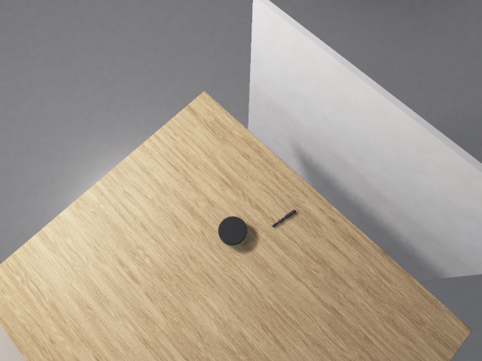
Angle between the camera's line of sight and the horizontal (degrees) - 72°
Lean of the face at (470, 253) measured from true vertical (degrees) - 0°
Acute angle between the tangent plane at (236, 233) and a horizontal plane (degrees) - 0°
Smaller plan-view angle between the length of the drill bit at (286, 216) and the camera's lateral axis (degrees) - 34°
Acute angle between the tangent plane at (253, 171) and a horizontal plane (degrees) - 0°
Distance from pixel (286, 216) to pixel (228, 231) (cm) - 17.9 cm
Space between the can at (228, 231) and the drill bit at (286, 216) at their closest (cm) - 7.4 cm
